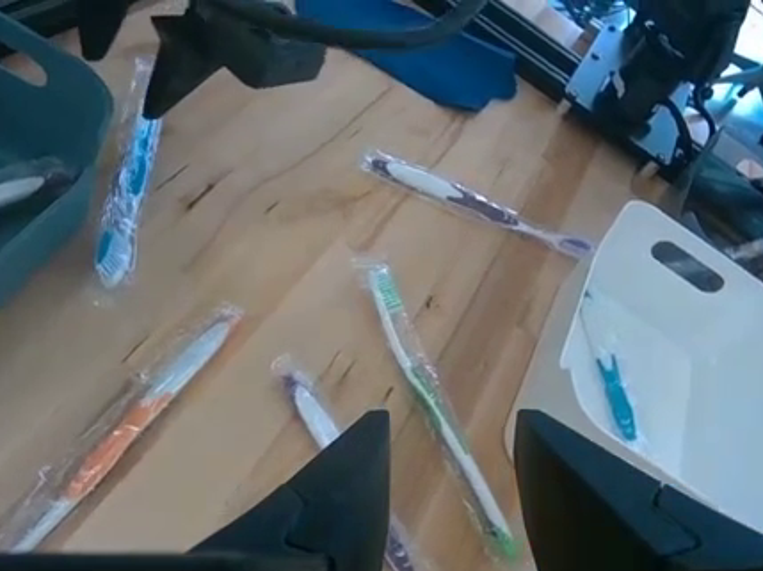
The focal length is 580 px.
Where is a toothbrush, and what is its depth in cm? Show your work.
Location: (379, 278)
Edge pixels: (371, 269), (505, 557)
Apparent size = sqrt((505 - 371)^2 + (557 - 269)^2) = 318 px
Physical size: about 18.7 cm
Depth = focal length * physical size / apparent size = 580 * 18.7 / 318 = 34.1 cm
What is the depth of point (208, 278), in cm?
32.5
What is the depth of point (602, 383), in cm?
39.2
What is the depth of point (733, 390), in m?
0.38
